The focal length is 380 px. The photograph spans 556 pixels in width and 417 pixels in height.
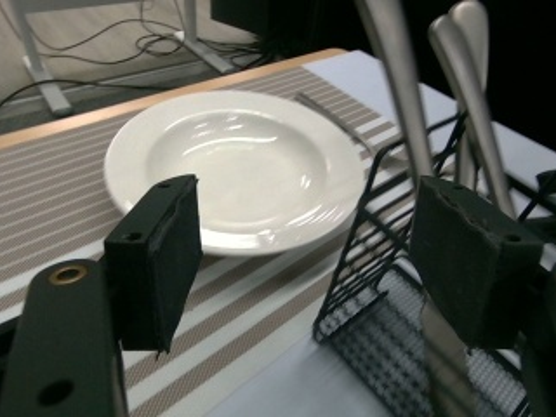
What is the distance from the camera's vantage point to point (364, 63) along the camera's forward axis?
0.555 metres

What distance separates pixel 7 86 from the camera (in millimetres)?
1592

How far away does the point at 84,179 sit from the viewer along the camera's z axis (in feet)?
1.073

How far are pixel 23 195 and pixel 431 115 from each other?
0.441m

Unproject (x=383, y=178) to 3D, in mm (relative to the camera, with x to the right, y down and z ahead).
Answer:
(104, -30, 373)

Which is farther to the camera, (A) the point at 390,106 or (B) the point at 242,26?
(B) the point at 242,26

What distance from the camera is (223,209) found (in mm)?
312

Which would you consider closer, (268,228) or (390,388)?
(390,388)

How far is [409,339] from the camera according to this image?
0.824ft

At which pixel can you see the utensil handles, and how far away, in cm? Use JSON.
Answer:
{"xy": [402, 96], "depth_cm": 14.7}

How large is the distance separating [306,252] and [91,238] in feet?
0.539

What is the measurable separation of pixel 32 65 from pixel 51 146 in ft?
5.239

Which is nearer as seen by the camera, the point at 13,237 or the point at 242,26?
the point at 13,237

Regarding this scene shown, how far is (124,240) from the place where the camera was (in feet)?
0.235

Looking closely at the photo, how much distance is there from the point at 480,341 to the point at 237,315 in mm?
193

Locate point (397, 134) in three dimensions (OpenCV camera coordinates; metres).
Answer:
(0.136, -0.084, 0.429)

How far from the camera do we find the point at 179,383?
0.220 meters

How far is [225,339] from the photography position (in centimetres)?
24.1
